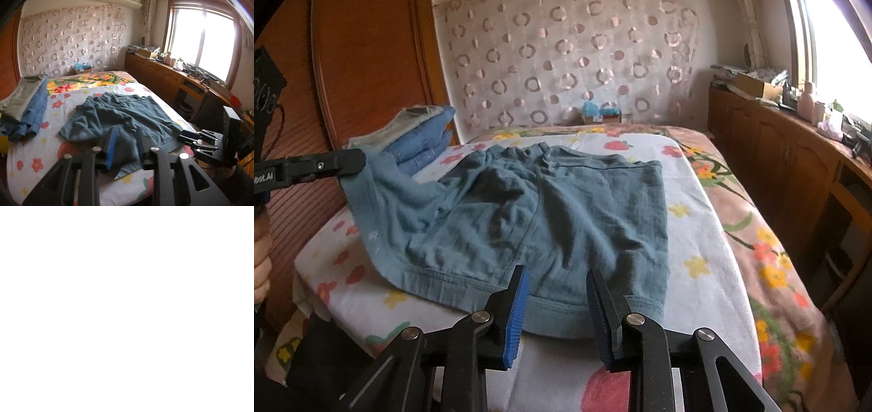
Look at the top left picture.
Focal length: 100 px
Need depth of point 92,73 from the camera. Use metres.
1.321 metres
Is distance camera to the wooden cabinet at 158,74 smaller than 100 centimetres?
no
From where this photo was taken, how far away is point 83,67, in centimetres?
170.4 centimetres
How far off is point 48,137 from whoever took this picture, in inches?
8.1 inches
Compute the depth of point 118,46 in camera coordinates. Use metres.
1.865 metres
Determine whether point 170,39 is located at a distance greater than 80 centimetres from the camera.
yes
